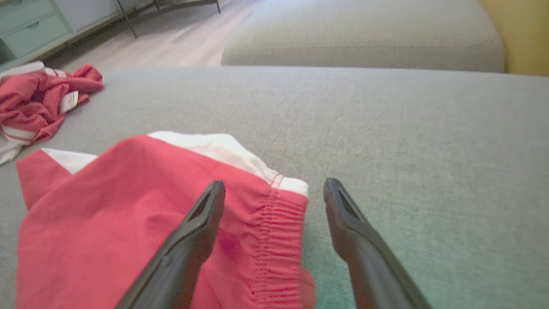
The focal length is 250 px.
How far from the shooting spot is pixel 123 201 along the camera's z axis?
14.9 cm

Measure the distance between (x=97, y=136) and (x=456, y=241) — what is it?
0.35 m

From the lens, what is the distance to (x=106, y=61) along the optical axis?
5.718ft

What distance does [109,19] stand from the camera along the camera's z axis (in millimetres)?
2125

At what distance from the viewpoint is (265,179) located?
0.401 feet

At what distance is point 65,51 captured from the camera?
7.069ft

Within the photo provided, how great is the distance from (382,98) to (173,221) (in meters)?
0.22

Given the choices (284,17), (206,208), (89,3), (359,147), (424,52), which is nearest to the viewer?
(206,208)

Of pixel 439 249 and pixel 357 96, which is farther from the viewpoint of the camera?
pixel 357 96

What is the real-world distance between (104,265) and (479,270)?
19.7cm

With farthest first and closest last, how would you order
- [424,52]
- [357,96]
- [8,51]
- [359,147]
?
[8,51], [424,52], [357,96], [359,147]

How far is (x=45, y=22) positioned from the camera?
1.67 meters

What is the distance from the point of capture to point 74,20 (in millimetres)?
1847

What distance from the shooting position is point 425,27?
443mm

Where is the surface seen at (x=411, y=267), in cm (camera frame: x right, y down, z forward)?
(7.3, 6.1, 12.8)

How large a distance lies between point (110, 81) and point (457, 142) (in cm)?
49.3

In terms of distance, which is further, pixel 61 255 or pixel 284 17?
pixel 284 17

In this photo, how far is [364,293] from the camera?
6.6cm

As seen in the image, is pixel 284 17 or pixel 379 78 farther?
pixel 284 17

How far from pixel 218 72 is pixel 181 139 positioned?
0.807 feet

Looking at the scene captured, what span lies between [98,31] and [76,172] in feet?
9.74

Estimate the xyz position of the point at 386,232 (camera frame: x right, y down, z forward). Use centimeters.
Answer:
(6.7, 4.6, 14.4)

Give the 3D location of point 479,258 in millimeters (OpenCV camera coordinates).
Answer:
(109, 55, 126)
